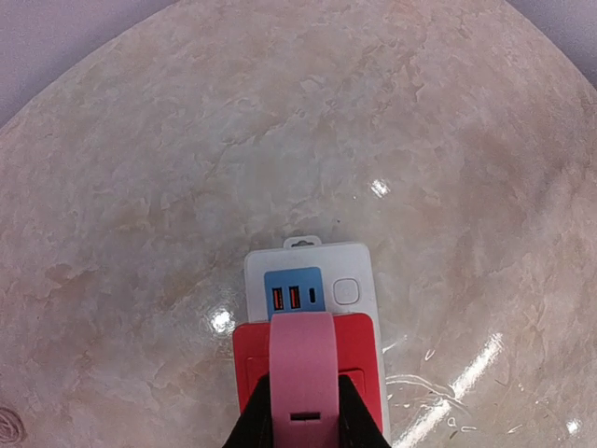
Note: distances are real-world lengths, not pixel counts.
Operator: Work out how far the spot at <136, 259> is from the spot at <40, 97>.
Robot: 228 mm
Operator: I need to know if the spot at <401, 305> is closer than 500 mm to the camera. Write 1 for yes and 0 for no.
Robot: 1
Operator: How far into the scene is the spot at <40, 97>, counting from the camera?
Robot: 257 mm
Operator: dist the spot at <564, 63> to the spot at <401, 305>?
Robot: 442 mm
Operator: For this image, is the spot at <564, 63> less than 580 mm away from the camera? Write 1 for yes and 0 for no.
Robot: 1
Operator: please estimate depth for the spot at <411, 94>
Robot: 278 mm
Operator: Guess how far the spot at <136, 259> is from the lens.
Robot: 221 mm
